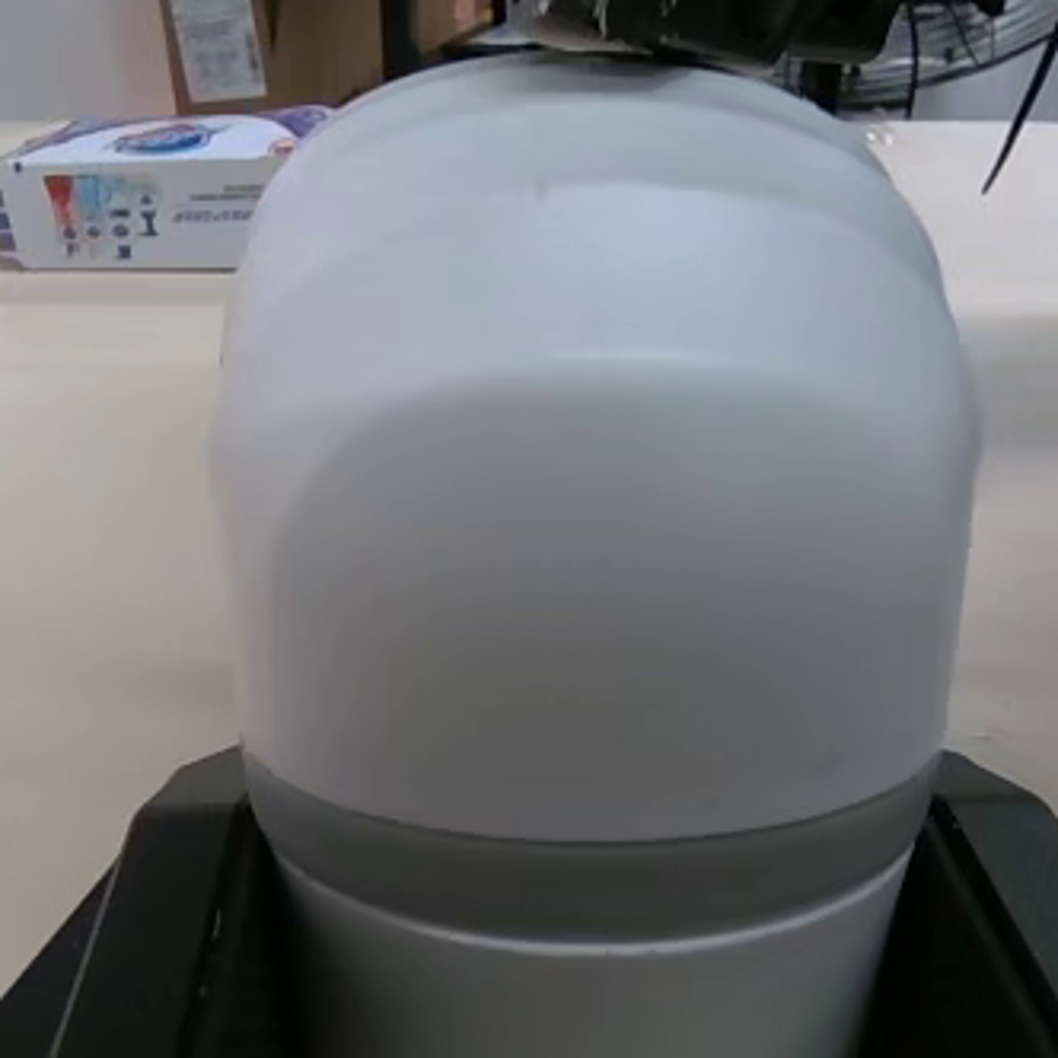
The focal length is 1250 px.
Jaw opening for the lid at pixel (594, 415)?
Around 4.2 cm

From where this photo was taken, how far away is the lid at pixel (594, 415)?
Around 5.9 cm

